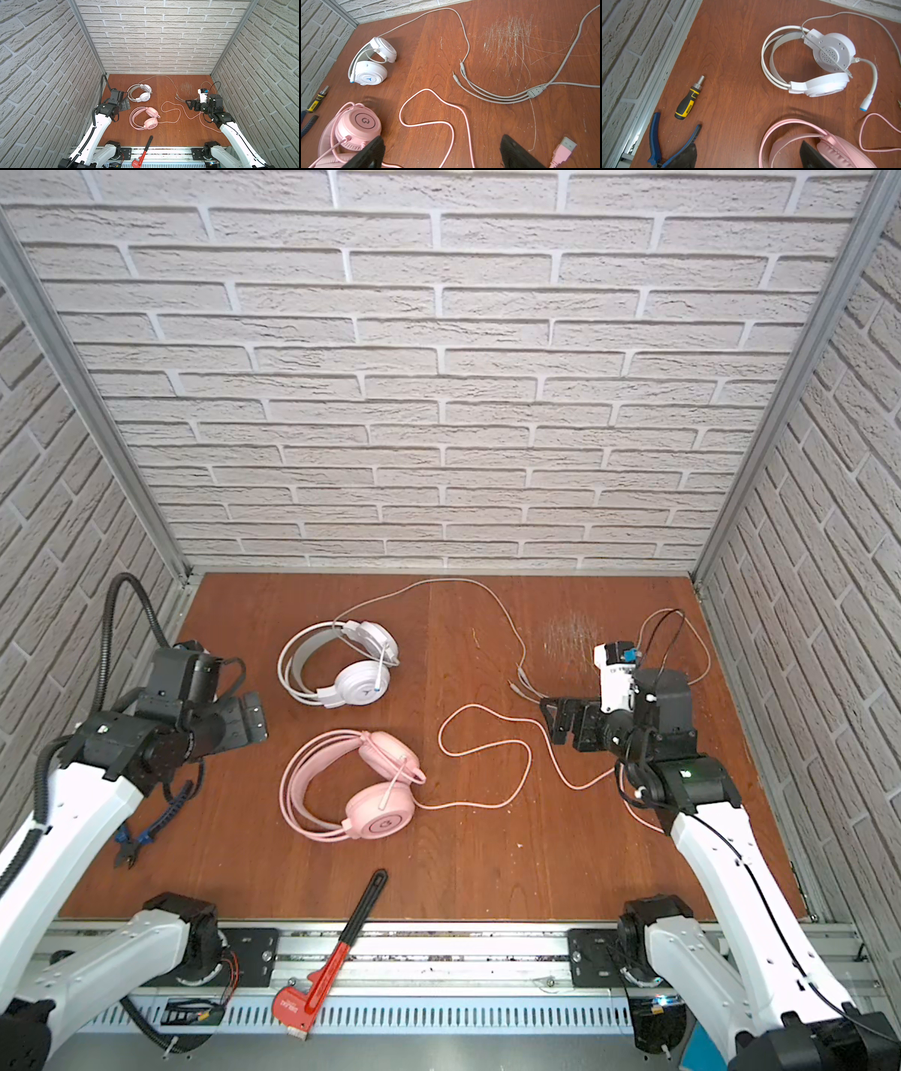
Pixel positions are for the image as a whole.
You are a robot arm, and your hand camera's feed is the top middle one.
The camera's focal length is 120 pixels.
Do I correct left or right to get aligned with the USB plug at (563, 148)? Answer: right
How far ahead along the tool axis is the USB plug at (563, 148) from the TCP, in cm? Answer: 5.8 centimetres
